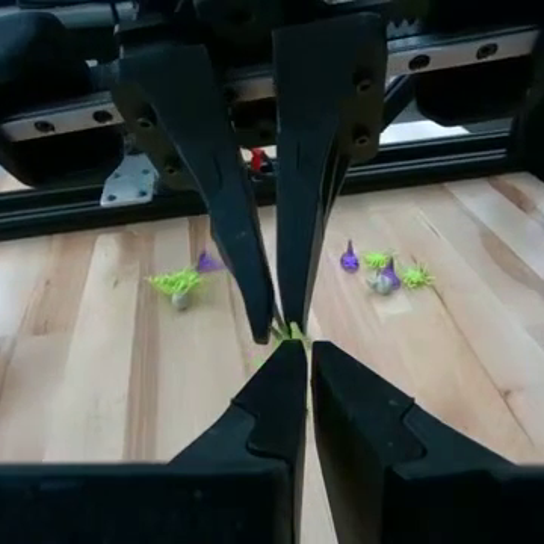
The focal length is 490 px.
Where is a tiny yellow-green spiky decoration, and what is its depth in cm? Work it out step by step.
Location: (174, 284)
Endpoints: (155, 288), (200, 276)
Span in pixels = √((200 − 155)² + (288 − 276)²) = 47 px
Physical span ≈ 3.6 cm
Distance = focal length × physical span ÷ span in pixels = 490 × 3.6 ÷ 47 = 37.5 cm
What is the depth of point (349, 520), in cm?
7.6
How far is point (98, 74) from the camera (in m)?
0.160
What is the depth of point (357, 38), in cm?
12.3
